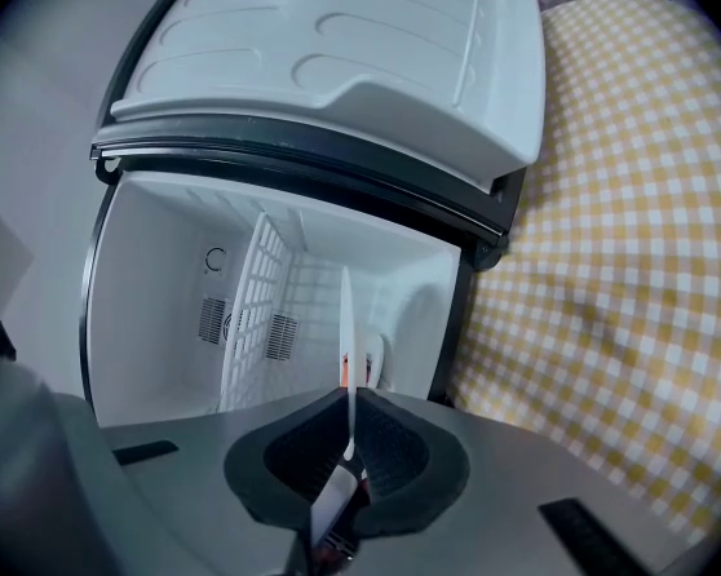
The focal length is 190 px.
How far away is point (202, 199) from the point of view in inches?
6.90

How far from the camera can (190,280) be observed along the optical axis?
30.3 centimetres

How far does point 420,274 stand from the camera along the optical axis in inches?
9.61

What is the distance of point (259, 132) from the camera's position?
107 mm

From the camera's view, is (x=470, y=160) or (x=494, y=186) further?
(x=494, y=186)

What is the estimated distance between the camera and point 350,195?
0.168m

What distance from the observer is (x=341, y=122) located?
0.361ft

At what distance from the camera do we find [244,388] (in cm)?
25.0

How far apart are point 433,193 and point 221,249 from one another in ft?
1.261

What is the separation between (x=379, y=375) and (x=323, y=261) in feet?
0.754

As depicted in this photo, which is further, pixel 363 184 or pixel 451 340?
pixel 451 340

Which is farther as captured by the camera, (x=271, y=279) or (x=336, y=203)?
(x=271, y=279)

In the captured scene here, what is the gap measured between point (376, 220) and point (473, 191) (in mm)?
89

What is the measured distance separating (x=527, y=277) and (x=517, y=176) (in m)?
0.094

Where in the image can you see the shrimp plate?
(346, 345)

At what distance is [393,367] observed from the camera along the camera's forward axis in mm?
252

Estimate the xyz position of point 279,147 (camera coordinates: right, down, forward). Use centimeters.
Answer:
(-5.5, -9.9, 11.4)

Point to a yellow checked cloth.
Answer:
[636,253]

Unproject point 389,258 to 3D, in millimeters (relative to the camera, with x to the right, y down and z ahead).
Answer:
(41, -41, 275)

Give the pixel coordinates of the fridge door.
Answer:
(339, 47)
